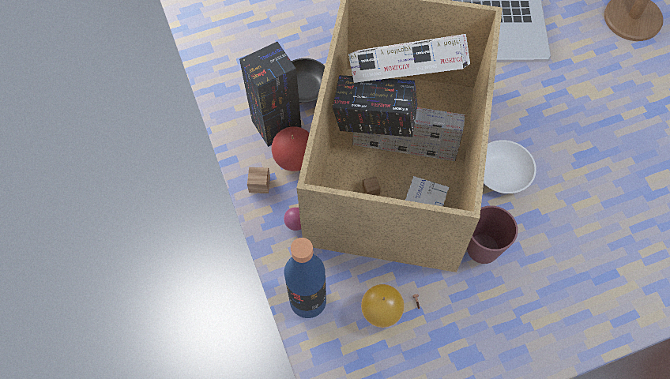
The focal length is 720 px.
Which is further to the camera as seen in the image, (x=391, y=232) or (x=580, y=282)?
(x=580, y=282)

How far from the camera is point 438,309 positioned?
1173mm

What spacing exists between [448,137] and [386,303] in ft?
1.024

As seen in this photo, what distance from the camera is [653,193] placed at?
1.264 metres

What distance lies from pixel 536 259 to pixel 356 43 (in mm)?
493

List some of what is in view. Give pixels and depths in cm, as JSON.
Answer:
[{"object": "block", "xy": [371, 186], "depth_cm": 124.1}, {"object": "ball", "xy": [292, 219], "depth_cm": 120.4}, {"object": "box", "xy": [376, 106], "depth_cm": 113.6}]

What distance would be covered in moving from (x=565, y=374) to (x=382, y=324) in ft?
0.972

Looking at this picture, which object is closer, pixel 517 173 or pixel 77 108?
pixel 517 173

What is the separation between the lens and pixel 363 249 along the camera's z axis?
1185 mm

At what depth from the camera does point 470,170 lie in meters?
1.160

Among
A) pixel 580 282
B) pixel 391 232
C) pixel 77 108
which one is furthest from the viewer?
pixel 77 108

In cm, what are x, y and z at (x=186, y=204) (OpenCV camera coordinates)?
(-45.5, 4.5, 222.0)

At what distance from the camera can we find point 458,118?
48.29 inches

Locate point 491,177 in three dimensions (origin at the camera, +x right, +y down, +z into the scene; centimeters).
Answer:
(27.5, -2.2, 127.5)

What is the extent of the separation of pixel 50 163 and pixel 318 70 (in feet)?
4.178

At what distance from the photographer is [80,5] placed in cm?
257.0

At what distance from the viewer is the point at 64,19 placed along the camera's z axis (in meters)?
2.542

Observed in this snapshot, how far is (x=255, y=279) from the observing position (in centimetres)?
211.2
